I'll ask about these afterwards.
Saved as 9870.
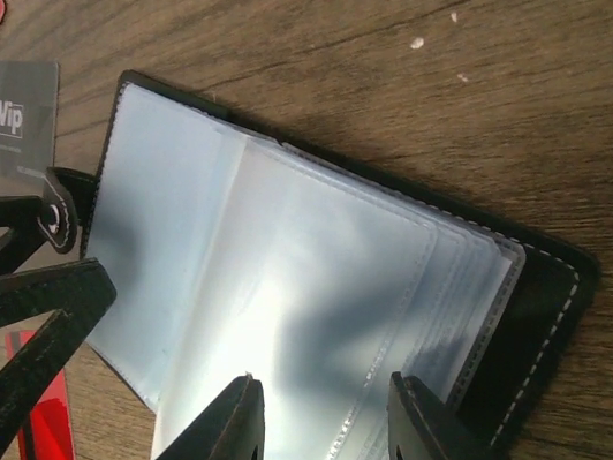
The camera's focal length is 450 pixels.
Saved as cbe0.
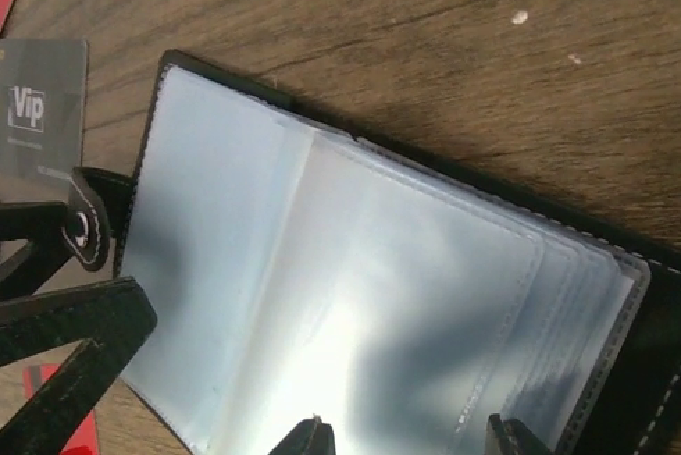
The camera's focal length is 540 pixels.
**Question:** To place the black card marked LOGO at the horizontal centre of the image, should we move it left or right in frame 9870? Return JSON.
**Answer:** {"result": "right"}

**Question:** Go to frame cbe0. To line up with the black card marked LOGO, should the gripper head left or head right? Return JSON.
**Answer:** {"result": "left"}

